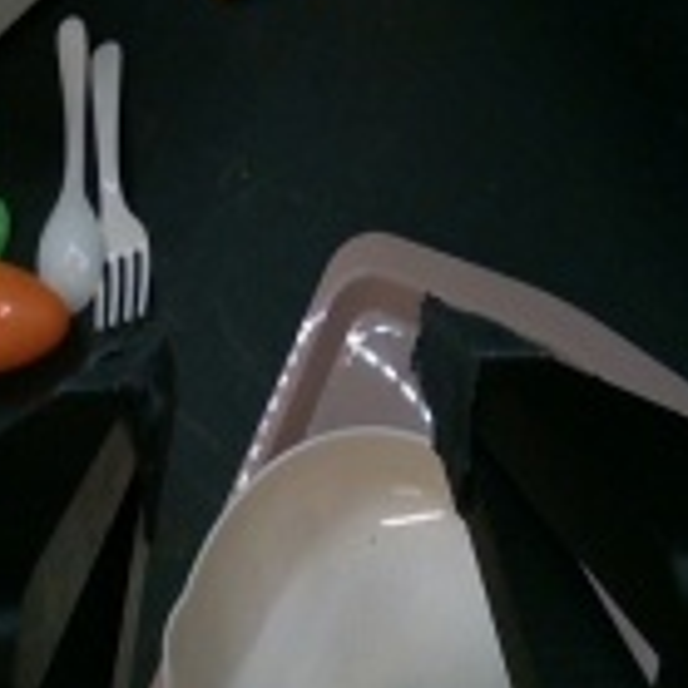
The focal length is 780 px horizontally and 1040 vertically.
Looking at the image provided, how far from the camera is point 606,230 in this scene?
0.855 ft

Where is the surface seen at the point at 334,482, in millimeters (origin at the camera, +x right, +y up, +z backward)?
(-3, -30, -233)

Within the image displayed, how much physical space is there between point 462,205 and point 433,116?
2.9cm

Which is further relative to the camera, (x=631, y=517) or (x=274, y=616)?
(x=274, y=616)

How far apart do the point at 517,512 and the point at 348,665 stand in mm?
121

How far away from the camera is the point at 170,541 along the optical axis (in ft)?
0.851

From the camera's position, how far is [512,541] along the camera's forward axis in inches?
4.91

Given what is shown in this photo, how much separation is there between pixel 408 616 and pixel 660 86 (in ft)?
0.514

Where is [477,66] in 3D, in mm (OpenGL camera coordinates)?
(48, 76, -285)

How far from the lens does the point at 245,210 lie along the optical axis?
0.943ft

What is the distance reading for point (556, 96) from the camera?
27.6 cm

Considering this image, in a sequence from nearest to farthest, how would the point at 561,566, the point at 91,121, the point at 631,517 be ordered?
1. the point at 631,517
2. the point at 561,566
3. the point at 91,121

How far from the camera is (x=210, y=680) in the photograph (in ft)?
0.738

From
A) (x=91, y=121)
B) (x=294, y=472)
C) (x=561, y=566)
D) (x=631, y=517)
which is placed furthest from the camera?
(x=91, y=121)

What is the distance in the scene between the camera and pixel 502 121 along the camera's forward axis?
0.909ft

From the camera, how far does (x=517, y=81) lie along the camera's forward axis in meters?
0.280

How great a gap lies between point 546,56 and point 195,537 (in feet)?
0.576

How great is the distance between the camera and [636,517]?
0.284ft

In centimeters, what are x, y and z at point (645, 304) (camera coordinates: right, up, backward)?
(9.3, 1.0, -25.2)

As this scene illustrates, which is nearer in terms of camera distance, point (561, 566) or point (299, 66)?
point (561, 566)

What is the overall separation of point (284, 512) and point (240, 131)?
12.1 cm

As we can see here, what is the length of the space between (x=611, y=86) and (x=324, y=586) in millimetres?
159

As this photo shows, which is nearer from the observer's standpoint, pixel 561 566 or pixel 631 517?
pixel 631 517
